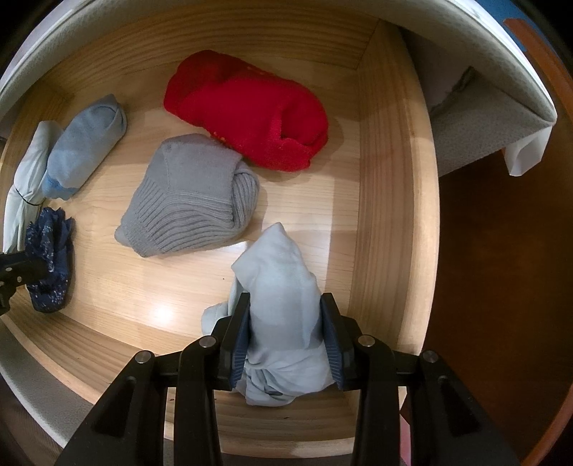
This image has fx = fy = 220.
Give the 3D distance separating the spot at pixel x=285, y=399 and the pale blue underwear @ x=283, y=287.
Roughly 71 mm
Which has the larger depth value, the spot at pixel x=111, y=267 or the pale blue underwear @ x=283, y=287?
The spot at pixel x=111, y=267
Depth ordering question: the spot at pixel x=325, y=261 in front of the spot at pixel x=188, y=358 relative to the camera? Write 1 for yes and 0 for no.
0
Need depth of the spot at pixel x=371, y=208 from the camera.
Roughly 132 mm
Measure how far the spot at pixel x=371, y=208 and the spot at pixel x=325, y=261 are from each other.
Roughly 48 mm
